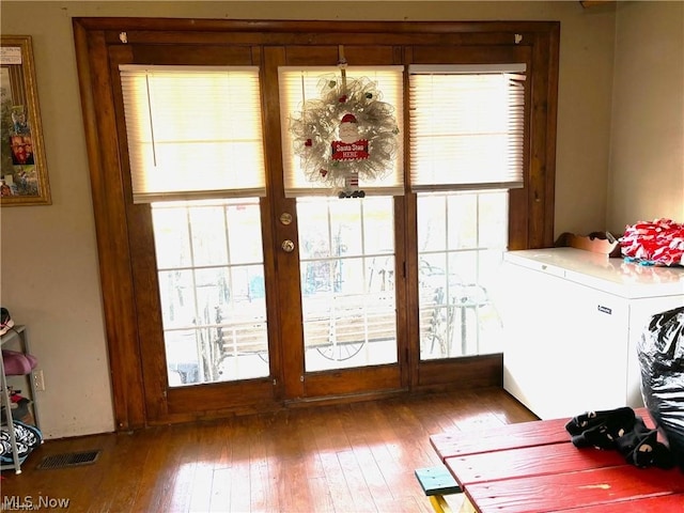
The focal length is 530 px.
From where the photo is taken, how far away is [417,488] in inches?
88.4

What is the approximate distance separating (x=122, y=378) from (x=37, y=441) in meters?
0.47

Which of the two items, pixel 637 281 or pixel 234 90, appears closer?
pixel 637 281

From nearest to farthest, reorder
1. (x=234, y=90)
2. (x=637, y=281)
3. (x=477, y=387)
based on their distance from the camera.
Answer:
1. (x=637, y=281)
2. (x=234, y=90)
3. (x=477, y=387)

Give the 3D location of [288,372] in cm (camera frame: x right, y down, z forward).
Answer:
(-30, 65, 300)

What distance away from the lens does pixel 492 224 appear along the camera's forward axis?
307 centimetres

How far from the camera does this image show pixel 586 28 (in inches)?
116

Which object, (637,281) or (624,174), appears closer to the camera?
(637,281)

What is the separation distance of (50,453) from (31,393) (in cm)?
32

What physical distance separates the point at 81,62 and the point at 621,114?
2.85 m

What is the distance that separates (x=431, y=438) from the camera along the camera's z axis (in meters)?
1.86

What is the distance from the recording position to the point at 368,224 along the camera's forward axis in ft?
9.69

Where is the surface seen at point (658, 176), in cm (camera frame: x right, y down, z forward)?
(165, -41, 276)

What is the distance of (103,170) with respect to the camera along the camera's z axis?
264cm

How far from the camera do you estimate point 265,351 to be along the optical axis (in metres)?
2.97

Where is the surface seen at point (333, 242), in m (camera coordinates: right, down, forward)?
(-0.04, -0.08, 2.93)

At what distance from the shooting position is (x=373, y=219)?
116 inches

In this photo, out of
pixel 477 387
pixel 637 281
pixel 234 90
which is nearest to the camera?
pixel 637 281

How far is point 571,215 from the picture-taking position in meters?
3.12

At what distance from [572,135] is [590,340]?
4.28ft

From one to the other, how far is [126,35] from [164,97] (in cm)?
33

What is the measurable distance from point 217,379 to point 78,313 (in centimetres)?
80
